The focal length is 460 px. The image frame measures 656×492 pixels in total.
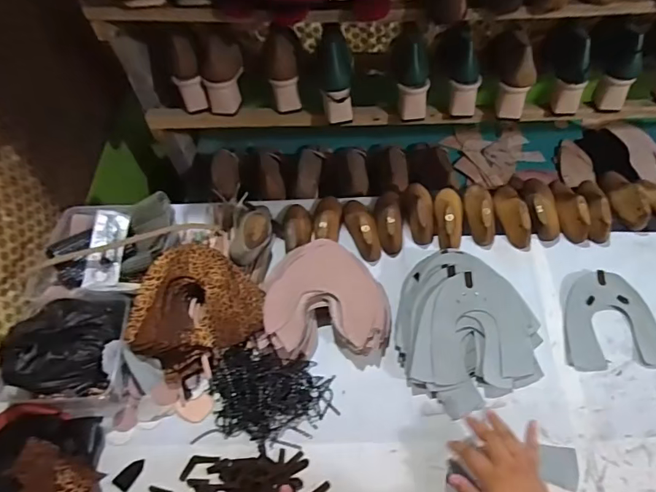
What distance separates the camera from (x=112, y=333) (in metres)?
0.70

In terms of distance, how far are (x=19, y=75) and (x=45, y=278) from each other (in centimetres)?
35.1

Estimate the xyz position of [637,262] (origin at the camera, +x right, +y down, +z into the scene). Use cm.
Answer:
(54.1, 2.9, 75.8)

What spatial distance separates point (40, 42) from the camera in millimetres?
949

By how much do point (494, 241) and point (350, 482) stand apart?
47.6cm

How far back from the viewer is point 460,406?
0.63 m

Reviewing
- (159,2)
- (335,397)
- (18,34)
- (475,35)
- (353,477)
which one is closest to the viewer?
(353,477)

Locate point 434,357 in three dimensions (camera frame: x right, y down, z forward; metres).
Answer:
(0.158, 0.164, 0.653)

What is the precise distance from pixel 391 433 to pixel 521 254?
39.5 cm

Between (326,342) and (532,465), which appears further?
(326,342)

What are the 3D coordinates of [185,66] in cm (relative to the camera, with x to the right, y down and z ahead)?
(-25.1, -31.8, 89.5)

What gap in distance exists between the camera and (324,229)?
0.81m

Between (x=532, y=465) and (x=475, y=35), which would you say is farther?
(x=475, y=35)

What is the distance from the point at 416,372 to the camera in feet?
2.11

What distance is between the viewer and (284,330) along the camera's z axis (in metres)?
0.69

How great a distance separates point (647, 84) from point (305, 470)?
0.92 m

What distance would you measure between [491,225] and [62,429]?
2.358 ft

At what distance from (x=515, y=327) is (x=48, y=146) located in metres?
0.90

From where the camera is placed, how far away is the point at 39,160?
914 mm

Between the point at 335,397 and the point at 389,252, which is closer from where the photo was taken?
the point at 335,397

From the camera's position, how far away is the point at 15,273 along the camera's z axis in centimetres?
81.4

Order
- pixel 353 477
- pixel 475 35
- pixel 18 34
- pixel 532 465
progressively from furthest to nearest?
pixel 475 35 → pixel 18 34 → pixel 353 477 → pixel 532 465

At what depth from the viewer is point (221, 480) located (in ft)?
2.02
